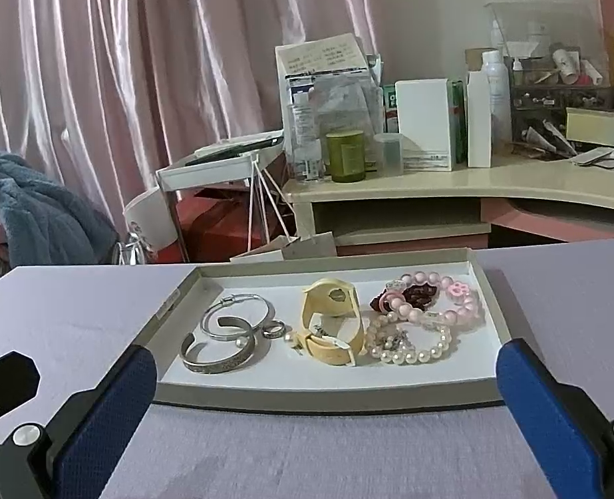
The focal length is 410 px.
the cluttered desk at [561, 182] to the spot at pixel [22, 132] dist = 162.1 cm
direct distance the spot at pixel [182, 251]–the spot at pixel [245, 243] = 14.5 cm
the spot at pixel [138, 228] z-depth = 74.0 cm
measured depth of the cluttered desk at [561, 182] = 63.7 cm
